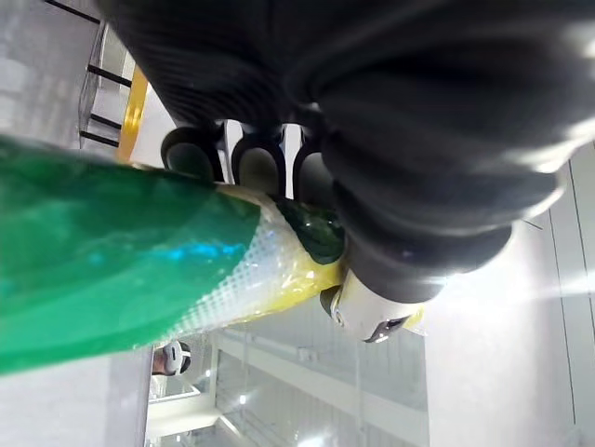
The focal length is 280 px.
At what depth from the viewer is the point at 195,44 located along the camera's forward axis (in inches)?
2.38

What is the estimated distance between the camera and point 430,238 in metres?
0.067

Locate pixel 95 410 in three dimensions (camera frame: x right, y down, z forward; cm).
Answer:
(-22.2, 18.4, 29.4)

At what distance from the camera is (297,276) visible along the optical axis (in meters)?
0.075

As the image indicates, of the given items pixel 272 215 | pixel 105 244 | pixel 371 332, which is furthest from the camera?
pixel 371 332

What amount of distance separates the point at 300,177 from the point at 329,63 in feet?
0.141

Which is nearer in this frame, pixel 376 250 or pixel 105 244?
pixel 105 244

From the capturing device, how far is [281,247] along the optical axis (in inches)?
2.62

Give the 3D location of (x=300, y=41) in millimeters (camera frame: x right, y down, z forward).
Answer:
(-1, -38, 55)

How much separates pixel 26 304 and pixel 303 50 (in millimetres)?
64

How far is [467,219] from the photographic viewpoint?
6.0 centimetres

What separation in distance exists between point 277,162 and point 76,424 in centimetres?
36.0

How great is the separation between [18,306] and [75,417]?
1.172 ft

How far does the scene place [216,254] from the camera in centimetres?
5.6

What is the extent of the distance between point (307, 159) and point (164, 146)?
0.049m

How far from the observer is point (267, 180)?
0.103m

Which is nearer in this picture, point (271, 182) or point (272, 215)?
point (272, 215)

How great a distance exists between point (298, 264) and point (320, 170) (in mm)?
35

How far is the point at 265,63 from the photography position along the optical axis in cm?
6.4

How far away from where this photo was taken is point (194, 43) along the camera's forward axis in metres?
0.060

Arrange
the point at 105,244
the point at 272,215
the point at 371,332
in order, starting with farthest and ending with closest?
the point at 371,332
the point at 272,215
the point at 105,244

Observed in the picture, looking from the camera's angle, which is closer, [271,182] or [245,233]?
[245,233]

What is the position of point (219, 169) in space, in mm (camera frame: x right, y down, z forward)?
(-30, -23, 98)
